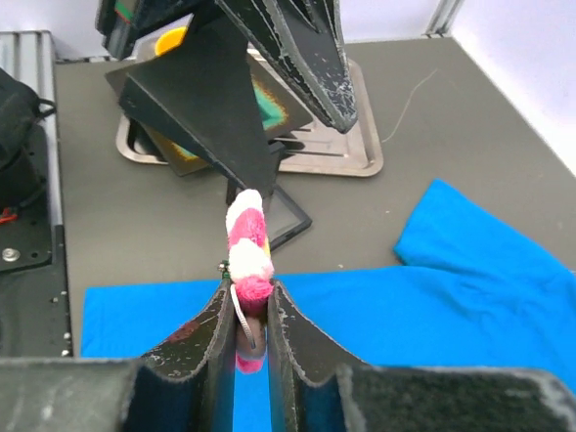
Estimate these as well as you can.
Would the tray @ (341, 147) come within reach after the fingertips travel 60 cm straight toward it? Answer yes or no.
Yes.
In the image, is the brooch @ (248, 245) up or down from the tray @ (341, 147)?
down
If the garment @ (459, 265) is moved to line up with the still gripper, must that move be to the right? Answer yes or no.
No.
